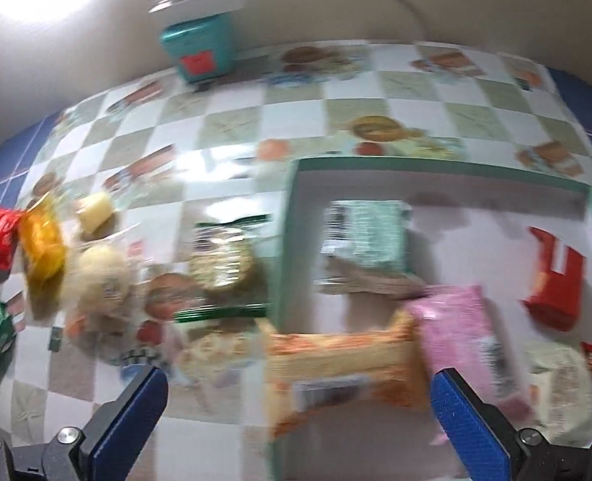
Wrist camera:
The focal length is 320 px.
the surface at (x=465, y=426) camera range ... 0.072 metres.
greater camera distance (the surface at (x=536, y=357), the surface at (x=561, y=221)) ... The surface at (x=561, y=221).
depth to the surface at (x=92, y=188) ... 0.303 metres.
